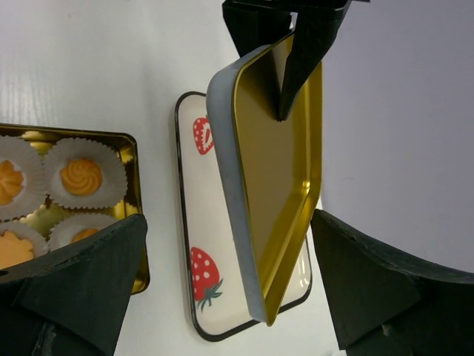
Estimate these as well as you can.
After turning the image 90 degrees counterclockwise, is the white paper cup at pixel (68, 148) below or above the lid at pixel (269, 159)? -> below
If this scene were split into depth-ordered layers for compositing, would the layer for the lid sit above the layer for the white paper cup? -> yes
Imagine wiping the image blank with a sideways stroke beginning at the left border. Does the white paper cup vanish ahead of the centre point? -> yes
